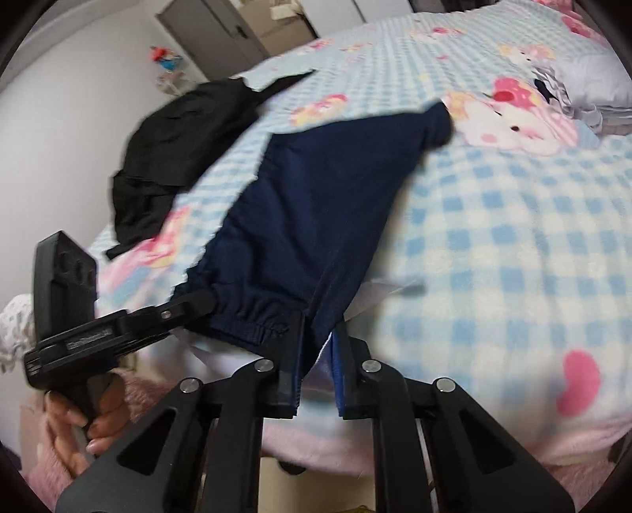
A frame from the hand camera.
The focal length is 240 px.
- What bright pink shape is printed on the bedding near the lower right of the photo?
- A heart
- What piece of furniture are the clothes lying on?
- A bed
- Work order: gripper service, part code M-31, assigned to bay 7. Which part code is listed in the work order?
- M-31
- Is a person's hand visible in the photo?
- Yes, at the lower left
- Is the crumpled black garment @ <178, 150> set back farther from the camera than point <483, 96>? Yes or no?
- yes
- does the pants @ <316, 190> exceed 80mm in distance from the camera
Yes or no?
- yes
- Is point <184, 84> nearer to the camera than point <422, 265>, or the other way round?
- point <422, 265>
